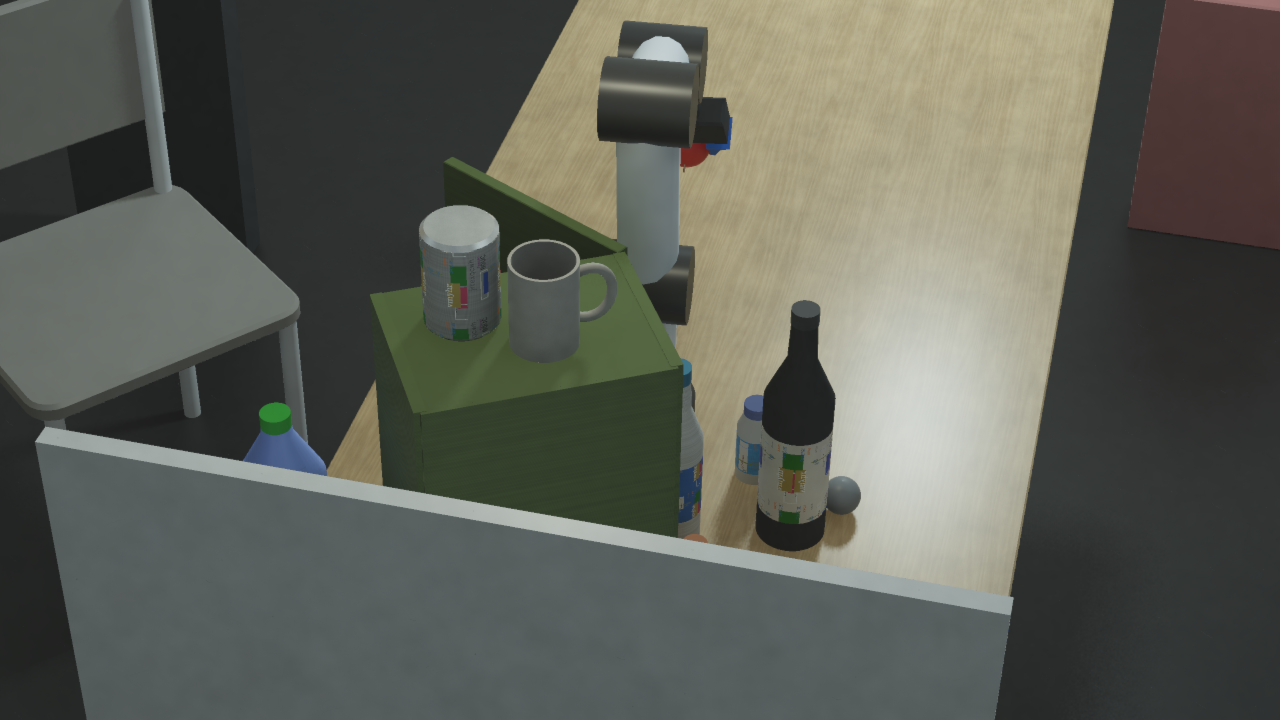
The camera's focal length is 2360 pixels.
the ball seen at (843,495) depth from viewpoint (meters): 2.59
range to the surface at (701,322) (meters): 2.89
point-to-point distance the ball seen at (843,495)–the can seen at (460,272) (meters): 0.61
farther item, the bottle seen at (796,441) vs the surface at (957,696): bottle seen at (796,441)
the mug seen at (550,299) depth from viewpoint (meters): 2.16
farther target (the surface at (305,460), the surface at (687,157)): surface at (687,157)
